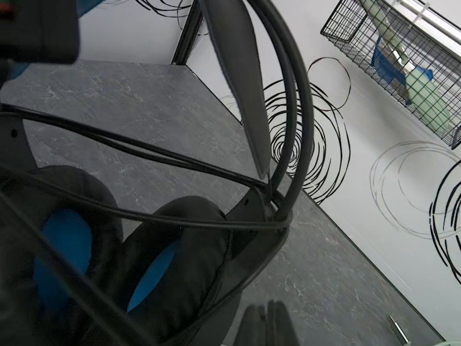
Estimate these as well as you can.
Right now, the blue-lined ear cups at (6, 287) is 118 mm from the gripper tips.
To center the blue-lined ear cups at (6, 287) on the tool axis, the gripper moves 113 mm to the left and 21 mm down.
